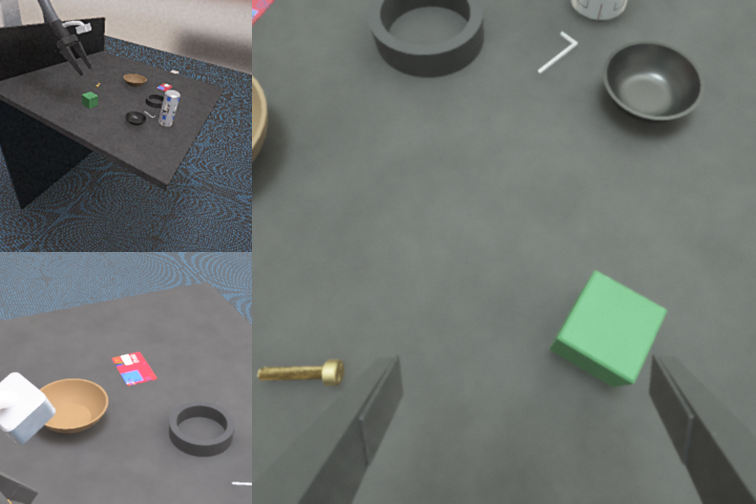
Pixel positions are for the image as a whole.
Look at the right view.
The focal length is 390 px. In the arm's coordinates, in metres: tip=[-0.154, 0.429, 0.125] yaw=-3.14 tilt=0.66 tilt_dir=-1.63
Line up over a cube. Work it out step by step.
Cube: pixel (609, 331)
Going straight down, the gripper lands at: (516, 387)
Error right in the image ≈ 0.051 m
Error up in the image ≈ 0.028 m
Image right, in the arm's axes = (cos(yaw), sin(yaw)) = (cos(-3.14), sin(-3.14)) = (-1.000, -0.002)
Image up, in the arm's axes = (-sin(yaw), cos(yaw)) = (0.002, -1.000)
Move = error right · image right + error up · image up = 0.051 · (-1.000, -0.002) + 0.028 · (0.002, -1.000) = (-0.051, -0.028) m
Target = tip + move = (-0.154, 0.429) + (-0.051, -0.028) = (-0.205, 0.401) m
Distance to move = √((-0.051)² + (-0.028)²) = 0.058 m
Already lined up (within 0.02 m)? 0.058 ≥ 0.02, so no
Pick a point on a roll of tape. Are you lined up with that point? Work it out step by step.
Roll of tape: pixel (426, 56)
Going straight down, the gripper lands at: (516, 387)
Error right in the image ≈ -0.074 m
Error up in the image ≈ 0.253 m
Image right, in the arm's axes = (cos(yaw), sin(yaw)) = (cos(-3.14), sin(-3.14)) = (-1.000, -0.002)
Image up, in the arm's axes = (-sin(yaw), cos(yaw)) = (0.002, -1.000)
Move = error right · image right + error up · image up = -0.074 · (-1.000, -0.002) + 0.253 · (0.002, -1.000) = (0.075, -0.253) m
Target = tip + move = (-0.154, 0.429) + (0.075, -0.253) = (-0.079, 0.176) m
Distance to move = √(0.075² + (-0.253)²) = 0.264 m
Lined up (within 0.02 m)? 0.264 ≥ 0.02, so no
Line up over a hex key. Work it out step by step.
Hex key: pixel (562, 53)
Going straight down, the gripper lands at: (516, 387)
Error right in the image ≈ 0.040 m
Error up in the image ≈ 0.282 m
Image right, in the arm's axes = (cos(yaw), sin(yaw)) = (cos(-3.14), sin(-3.14)) = (-1.000, -0.002)
Image up, in the arm's axes = (-sin(yaw), cos(yaw)) = (0.002, -1.000)
Move = error right · image right + error up · image up = 0.040 · (-1.000, -0.002) + 0.282 · (0.002, -1.000) = (-0.039, -0.282) m
Target = tip + move = (-0.154, 0.429) + (-0.039, -0.282) = (-0.193, 0.147) m
Distance to move = √((-0.039)² + (-0.282)²) = 0.285 m
Already lined up (within 0.02 m)? 0.285 ≥ 0.02, so no
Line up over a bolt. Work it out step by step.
Bolt: pixel (305, 373)
Going straight down, the gripper lands at: (516, 387)
Error right in the image ≈ -0.128 m
Error up in the image ≈ 0.008 m
Image right, in the arm's axes = (cos(yaw), sin(yaw)) = (cos(-3.14), sin(-3.14)) = (-1.000, -0.002)
Image up, in the arm's axes = (-sin(yaw), cos(yaw)) = (0.002, -1.000)
Move = error right · image right + error up · image up = -0.128 · (-1.000, -0.002) + 0.008 · (0.002, -1.000) = (0.128, -0.008) m
Target = tip + move = (-0.154, 0.429) + (0.128, -0.008) = (-0.026, 0.421) m
Distance to move = √(0.128² + (-0.008)²) = 0.128 m
Already lined up (within 0.02 m)? 0.128 ≥ 0.02, so no
